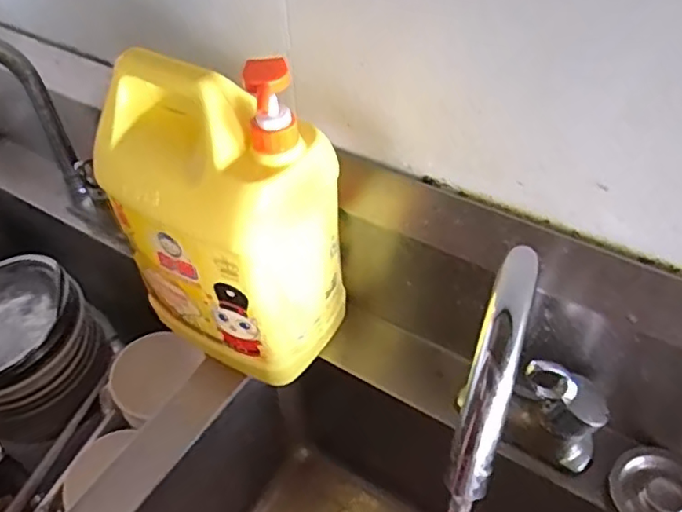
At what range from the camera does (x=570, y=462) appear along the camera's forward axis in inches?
20.26

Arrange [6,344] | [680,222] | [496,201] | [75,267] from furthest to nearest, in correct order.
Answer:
[75,267] > [6,344] > [496,201] > [680,222]

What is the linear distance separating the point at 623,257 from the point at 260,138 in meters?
0.292

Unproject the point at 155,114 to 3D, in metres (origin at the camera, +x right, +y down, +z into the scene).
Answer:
(-0.148, -0.113, 0.480)

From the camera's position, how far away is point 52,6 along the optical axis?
106.4cm

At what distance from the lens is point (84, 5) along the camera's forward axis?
1032mm

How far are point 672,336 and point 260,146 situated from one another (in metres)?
0.332

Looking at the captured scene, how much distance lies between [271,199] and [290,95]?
152 mm

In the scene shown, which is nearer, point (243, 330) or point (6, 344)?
point (243, 330)

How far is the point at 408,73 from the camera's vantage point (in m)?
0.485

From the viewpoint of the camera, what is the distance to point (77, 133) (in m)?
0.747

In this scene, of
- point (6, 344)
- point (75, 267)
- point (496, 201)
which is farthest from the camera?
point (75, 267)

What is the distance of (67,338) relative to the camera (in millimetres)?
727

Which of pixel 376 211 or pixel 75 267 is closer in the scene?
pixel 376 211

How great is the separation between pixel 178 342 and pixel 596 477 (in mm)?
476

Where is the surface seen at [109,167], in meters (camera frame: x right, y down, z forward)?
(-0.189, -0.072, 0.492)

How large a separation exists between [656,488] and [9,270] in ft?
2.530

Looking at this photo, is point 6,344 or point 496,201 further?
point 6,344

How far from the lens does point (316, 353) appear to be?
1.945ft

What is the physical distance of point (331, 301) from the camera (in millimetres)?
575

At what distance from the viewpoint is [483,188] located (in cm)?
50.8

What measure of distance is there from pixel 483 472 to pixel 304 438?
47.6 cm

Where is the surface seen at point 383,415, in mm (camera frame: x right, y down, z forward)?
(56, 211, 796)
